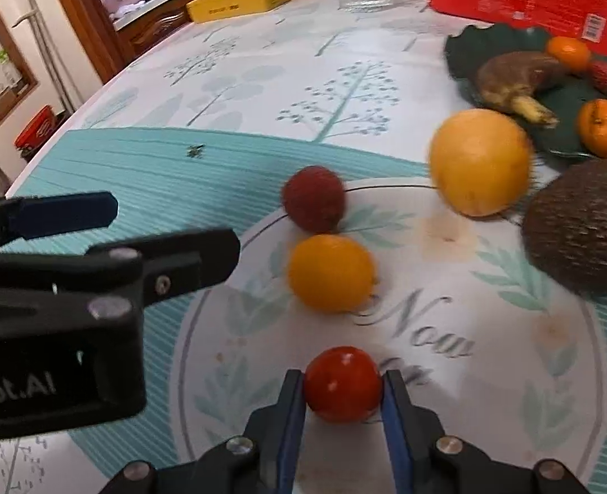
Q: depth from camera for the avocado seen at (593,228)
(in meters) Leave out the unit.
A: 0.096
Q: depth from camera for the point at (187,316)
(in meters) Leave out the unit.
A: 0.165
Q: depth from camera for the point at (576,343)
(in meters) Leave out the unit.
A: 0.112
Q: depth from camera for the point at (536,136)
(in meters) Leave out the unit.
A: 0.165
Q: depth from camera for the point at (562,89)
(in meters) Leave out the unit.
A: 0.206
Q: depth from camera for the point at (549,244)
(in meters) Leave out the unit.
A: 0.113
